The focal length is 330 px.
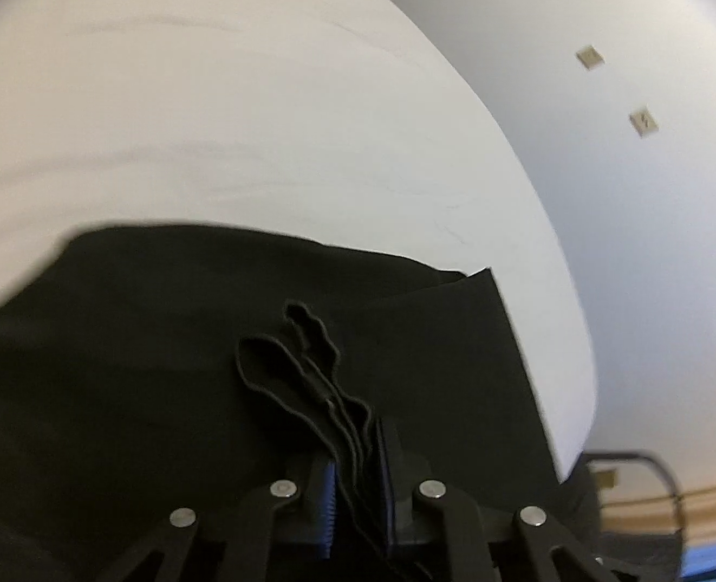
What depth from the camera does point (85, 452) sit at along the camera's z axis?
0.249ft

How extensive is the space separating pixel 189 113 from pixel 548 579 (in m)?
0.260

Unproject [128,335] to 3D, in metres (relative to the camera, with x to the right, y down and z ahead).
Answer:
(-0.086, 0.014, 0.101)

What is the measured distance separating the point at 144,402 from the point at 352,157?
0.207 metres

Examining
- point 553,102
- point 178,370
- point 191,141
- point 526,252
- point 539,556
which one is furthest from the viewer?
point 553,102

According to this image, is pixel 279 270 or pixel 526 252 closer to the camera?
pixel 279 270

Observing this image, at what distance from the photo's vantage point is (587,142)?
63.8cm

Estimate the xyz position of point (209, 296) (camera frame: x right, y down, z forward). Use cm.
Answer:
(-6.0, 0.1, 12.5)

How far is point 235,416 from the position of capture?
4.32 inches

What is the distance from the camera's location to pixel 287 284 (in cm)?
14.5

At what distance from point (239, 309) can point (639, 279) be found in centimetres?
102.9

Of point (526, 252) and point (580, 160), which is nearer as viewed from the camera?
point (526, 252)

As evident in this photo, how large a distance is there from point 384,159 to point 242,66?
0.142m

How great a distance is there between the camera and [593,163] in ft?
2.149

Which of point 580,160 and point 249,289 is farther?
point 580,160

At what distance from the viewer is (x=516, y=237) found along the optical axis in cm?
35.8

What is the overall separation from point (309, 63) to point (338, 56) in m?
0.061

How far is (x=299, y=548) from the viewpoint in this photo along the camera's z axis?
0.059 meters

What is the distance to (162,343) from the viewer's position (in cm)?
10.8

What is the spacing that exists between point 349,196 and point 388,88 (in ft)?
0.664

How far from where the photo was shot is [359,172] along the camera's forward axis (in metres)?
0.230

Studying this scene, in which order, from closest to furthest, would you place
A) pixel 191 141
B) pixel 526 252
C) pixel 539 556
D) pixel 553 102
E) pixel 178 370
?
1. pixel 539 556
2. pixel 178 370
3. pixel 191 141
4. pixel 526 252
5. pixel 553 102

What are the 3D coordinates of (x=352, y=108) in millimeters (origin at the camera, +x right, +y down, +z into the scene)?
(-4, -162, 262)
